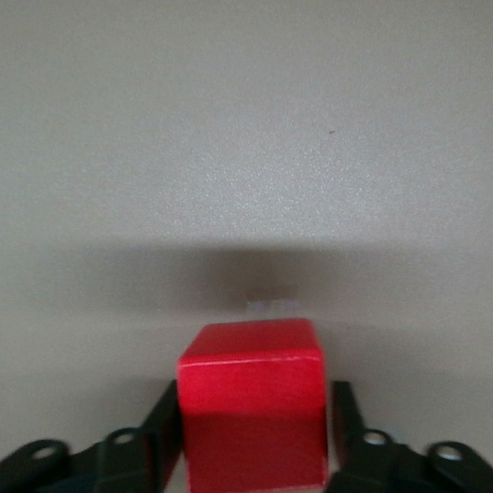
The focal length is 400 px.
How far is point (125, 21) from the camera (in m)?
0.170
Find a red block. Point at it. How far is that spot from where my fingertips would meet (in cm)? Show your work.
Where the fingertips would meet: at (260, 401), depth: about 16.4 cm
Red block: at (252, 379), depth: about 13.2 cm
Forward = object depth - fingertip depth = 13.2 - 16.4 = -3.2 cm
Right of the fingertips: about -0.1 cm
Down from the fingertips: about -1.9 cm
Total distance = sqrt(forward^2 + right^2 + down^2) = sqrt((-3.2)^2 + (-0.1)^2 + (-1.9)^2) = 3.7 cm
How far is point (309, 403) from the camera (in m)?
0.133
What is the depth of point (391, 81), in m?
0.177
